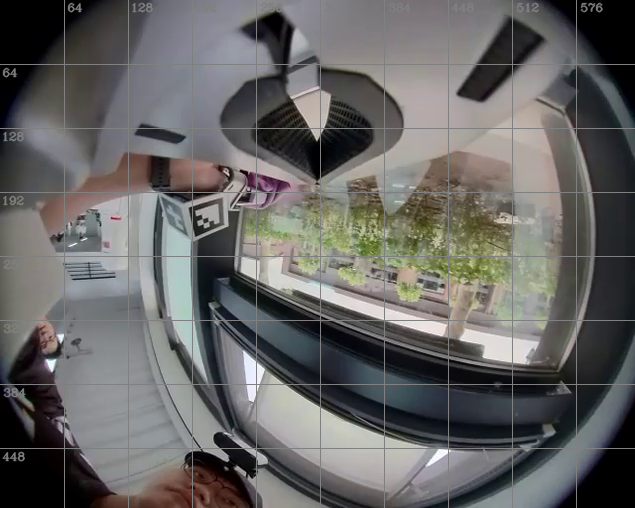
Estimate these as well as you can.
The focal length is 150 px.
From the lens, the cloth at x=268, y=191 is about 298 millimetres away.
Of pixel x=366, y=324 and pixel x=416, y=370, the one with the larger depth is pixel x=366, y=324.
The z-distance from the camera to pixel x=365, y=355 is 178 millimetres.
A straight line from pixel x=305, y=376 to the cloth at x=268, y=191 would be 354 millimetres long.
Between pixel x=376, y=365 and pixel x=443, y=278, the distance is 176 millimetres.
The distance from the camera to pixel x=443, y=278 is 205 millimetres.
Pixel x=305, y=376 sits 195 millimetres from the camera.
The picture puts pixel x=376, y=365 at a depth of 161 millimetres.
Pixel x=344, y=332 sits 223 millimetres from the camera.
